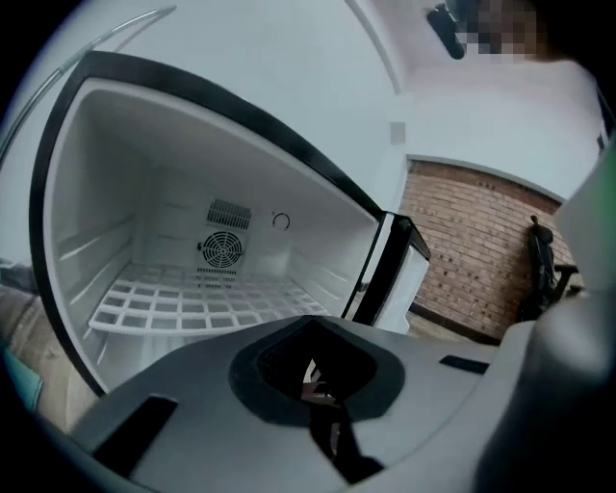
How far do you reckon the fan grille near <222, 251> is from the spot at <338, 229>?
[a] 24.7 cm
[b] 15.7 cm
a

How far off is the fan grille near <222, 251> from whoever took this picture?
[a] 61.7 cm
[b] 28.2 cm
b

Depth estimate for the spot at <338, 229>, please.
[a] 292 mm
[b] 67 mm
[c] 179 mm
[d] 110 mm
a

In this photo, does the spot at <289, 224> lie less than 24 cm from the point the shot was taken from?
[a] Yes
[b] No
b

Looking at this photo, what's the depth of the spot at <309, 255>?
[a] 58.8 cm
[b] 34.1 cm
b

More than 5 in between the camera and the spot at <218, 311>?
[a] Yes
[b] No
a

